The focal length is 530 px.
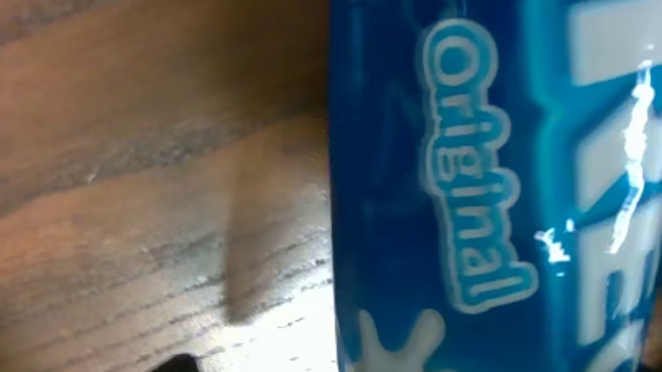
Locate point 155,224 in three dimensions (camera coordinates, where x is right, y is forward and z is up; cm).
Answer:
(-3.4, 10.6, -0.8)

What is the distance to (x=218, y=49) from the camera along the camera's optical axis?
0.09 m

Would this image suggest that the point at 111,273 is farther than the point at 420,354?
Yes

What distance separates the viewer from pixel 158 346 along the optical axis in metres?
0.12

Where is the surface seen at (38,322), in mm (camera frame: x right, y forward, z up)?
(-61, 117, -29)

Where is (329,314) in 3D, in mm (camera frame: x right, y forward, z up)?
(0, 107, -26)

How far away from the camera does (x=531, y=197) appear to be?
60mm

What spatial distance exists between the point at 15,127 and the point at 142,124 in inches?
0.94

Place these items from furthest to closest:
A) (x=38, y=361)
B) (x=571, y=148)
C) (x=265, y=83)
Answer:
(x=38, y=361) → (x=265, y=83) → (x=571, y=148)

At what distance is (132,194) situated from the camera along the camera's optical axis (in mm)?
105

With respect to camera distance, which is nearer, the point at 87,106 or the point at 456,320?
the point at 456,320

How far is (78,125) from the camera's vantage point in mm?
102

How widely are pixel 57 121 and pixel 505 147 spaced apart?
0.267ft

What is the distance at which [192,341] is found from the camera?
11.4cm

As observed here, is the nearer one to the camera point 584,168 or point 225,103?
point 584,168

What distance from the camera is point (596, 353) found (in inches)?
2.51

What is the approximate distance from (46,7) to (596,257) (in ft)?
0.31

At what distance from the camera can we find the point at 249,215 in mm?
103

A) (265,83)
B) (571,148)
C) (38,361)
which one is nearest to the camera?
(571,148)

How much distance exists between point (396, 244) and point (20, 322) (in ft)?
0.30

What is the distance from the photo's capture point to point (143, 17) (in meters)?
0.09
